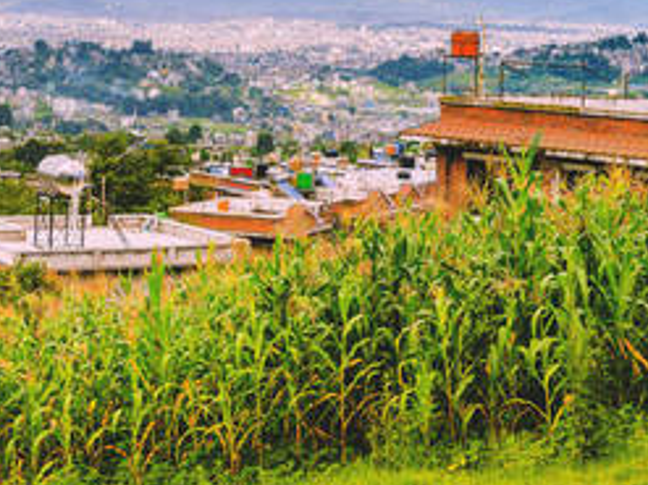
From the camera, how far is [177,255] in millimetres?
30019

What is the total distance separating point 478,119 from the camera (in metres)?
23.6

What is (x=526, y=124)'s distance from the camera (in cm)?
2250

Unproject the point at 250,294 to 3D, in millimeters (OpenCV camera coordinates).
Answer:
(-524, 376, 9223)

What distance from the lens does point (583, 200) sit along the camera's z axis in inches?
376

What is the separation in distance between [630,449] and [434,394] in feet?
4.67

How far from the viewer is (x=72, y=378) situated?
29.8 feet

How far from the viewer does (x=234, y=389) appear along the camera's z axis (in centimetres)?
869

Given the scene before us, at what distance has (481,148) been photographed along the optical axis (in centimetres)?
2314

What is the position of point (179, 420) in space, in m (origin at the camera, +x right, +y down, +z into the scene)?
(-0.98, 1.22, 8.83)

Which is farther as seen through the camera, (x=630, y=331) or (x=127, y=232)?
(x=127, y=232)

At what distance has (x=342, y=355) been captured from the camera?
8.44 metres

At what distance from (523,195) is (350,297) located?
152cm

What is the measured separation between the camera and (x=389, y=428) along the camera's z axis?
827cm

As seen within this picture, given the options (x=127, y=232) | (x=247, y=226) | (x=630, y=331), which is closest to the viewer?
(x=630, y=331)

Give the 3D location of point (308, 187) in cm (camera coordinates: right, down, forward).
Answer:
(-81, -292, 6757)

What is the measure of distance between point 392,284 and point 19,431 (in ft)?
9.19

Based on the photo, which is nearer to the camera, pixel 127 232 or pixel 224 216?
pixel 127 232

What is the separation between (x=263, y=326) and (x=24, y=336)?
2.26 metres

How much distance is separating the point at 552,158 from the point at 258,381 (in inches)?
532

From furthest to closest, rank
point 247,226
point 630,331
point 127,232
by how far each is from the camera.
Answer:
1. point 247,226
2. point 127,232
3. point 630,331

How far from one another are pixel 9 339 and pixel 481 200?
13.7 ft

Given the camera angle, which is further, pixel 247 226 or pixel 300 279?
pixel 247 226
